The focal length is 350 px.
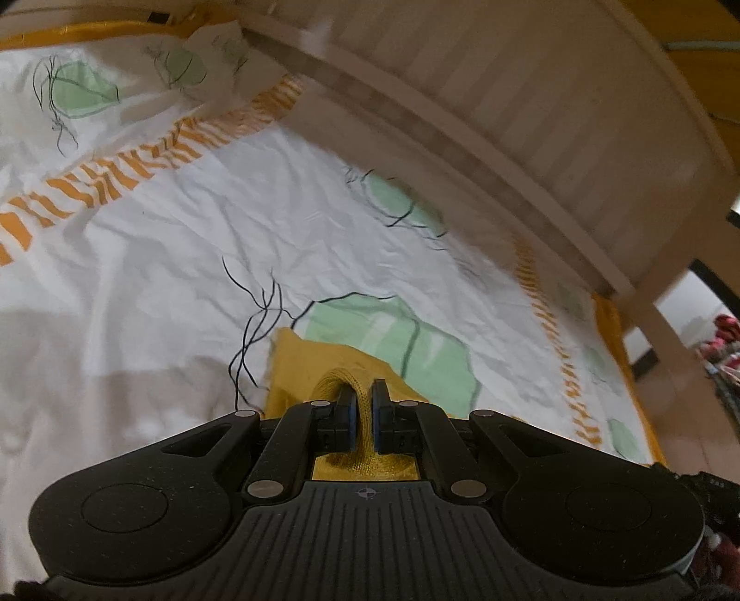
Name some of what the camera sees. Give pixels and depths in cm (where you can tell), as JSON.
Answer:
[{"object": "pale slatted bed rail", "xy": [509, 116], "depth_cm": 86.3}, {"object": "mustard-yellow knit garment", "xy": [324, 365]}, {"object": "bed sheet", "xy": [162, 259], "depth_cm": 27.3}, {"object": "doorway", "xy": [694, 315]}]

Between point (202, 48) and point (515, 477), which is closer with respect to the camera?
point (515, 477)

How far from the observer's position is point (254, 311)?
30.6 centimetres

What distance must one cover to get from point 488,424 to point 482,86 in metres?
1.064

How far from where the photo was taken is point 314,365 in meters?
0.262

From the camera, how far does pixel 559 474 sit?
6.1 centimetres

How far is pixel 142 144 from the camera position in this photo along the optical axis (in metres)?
0.366

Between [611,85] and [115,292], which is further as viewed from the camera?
[611,85]

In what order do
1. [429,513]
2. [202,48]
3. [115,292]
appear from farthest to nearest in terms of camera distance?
1. [202,48]
2. [115,292]
3. [429,513]

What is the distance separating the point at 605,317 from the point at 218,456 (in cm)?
122.0

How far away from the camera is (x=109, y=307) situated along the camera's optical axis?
20.8 cm

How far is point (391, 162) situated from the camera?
83.8 centimetres

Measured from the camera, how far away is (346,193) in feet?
2.002

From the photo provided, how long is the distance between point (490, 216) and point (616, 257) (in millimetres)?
576

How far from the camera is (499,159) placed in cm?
90.8

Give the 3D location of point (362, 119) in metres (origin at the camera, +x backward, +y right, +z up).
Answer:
(-0.852, -0.010, 0.527)

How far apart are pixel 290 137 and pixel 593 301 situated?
1053 millimetres

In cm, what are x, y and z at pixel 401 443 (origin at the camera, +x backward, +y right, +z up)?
(-9.5, 1.0, -3.9)
